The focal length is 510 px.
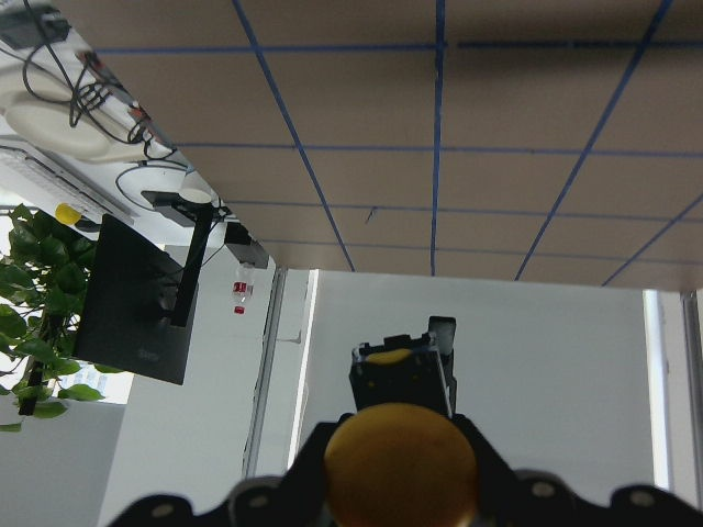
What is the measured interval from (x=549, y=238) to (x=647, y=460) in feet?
5.489

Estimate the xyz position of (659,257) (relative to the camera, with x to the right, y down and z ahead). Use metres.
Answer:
(0.733, -0.019, 1.217)

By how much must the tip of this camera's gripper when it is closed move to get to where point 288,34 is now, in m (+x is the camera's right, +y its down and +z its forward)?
(-0.093, -0.348, 0.479)

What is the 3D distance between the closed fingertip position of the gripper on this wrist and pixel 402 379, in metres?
0.023

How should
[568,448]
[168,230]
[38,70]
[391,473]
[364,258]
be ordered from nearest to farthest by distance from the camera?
[391,473] → [38,70] → [364,258] → [168,230] → [568,448]

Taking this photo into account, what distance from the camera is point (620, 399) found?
7.745 ft

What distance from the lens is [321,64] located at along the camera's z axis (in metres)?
0.687

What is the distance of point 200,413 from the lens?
2548 millimetres

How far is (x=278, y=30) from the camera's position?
2.075 feet

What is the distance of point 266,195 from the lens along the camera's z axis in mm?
1091

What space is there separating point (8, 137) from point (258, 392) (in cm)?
88.5

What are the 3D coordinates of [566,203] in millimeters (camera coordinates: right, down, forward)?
(424, -123, 1014)

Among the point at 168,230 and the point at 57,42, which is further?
the point at 168,230

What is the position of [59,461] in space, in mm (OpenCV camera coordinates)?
(-1516, 1017, 2628)

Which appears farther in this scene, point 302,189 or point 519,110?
point 302,189

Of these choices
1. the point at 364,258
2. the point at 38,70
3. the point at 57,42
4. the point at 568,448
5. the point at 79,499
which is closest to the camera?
the point at 57,42

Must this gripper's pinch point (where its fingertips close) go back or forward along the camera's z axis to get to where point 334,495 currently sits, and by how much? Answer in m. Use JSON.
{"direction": "back", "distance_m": 0.030}

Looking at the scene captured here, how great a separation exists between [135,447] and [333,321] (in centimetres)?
117.0

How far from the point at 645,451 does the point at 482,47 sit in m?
2.294

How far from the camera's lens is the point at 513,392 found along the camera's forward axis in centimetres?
244.3

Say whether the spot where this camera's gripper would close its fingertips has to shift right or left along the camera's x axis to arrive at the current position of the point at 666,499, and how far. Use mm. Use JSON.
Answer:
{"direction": "right", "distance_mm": 53}

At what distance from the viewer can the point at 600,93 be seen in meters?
0.695

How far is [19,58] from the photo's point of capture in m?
0.850

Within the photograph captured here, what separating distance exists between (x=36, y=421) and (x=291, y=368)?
142.0 cm

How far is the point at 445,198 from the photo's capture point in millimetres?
1033

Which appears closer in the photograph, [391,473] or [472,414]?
[391,473]

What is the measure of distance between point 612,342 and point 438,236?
1653 millimetres
